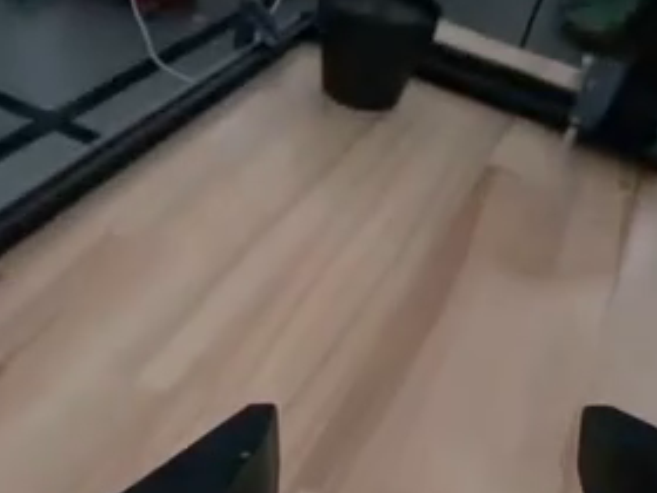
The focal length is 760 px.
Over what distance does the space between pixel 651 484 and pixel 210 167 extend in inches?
23.21

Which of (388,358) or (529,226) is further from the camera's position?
(529,226)

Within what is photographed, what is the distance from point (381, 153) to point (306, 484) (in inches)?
14.91

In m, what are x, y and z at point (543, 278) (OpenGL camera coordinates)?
(0.174, -0.026, -0.606)

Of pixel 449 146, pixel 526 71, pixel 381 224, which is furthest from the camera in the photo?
pixel 526 71

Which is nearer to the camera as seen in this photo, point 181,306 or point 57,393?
point 57,393

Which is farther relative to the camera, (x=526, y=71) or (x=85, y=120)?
(x=85, y=120)

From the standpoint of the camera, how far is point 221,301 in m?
0.521

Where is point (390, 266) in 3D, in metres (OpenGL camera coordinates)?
(0.048, -0.016, -0.583)

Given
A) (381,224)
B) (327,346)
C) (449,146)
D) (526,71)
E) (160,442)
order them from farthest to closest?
1. (526,71)
2. (449,146)
3. (381,224)
4. (327,346)
5. (160,442)

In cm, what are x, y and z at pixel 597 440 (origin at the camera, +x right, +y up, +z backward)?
(3.6, -2.6, -9.7)

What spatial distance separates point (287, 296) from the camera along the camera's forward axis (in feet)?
1.759

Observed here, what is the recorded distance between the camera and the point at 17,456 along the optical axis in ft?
1.315

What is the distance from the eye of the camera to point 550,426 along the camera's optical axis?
1.573 ft

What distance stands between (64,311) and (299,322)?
15.2 centimetres

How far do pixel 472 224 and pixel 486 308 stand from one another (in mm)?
109

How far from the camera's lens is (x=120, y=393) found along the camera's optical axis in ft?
1.464

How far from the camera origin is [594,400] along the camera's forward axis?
19.86 inches

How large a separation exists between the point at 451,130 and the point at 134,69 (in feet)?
7.054

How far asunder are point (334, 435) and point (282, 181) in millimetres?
267

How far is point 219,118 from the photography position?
28.25 inches

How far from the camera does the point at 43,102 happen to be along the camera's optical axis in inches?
96.29

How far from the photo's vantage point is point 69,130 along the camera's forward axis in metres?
2.349
